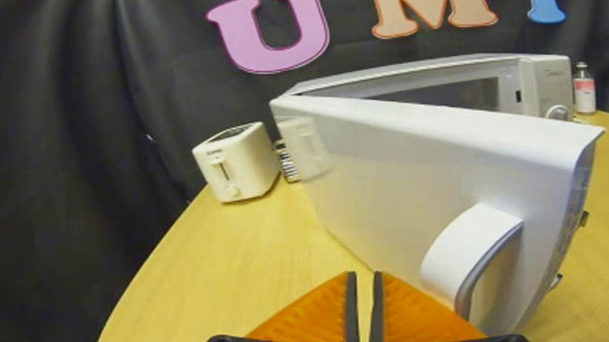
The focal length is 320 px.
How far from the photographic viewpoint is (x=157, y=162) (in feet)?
2.80

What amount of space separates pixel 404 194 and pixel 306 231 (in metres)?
0.31

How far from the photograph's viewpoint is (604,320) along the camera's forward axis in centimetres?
13.8

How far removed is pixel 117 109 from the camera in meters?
0.72

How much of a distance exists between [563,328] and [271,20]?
2.743 feet

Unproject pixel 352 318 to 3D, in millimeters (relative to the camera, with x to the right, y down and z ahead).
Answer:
(15, 60, 99)

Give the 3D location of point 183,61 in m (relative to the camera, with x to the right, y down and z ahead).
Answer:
(-0.334, -0.319, 0.736)

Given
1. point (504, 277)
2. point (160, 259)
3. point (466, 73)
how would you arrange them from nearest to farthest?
point (504, 277) < point (466, 73) < point (160, 259)

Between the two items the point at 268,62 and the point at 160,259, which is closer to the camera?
the point at 160,259

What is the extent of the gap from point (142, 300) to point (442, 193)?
0.46m

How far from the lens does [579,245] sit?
0.23 meters

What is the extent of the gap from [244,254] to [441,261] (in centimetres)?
38.6

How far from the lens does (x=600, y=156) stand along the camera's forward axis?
1.187 feet

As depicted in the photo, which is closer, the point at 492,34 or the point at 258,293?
the point at 258,293

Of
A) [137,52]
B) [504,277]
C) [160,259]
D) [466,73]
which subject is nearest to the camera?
[504,277]

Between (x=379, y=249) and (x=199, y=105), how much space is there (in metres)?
0.69

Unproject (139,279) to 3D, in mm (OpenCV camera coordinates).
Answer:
(-294, 207, 453)

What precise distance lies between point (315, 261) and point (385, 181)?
0.775ft

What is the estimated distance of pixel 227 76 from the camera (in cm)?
75.3

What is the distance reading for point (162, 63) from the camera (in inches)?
29.04

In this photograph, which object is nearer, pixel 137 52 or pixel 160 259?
pixel 160 259

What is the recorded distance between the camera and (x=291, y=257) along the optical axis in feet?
1.35

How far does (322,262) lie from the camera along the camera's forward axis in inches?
15.01
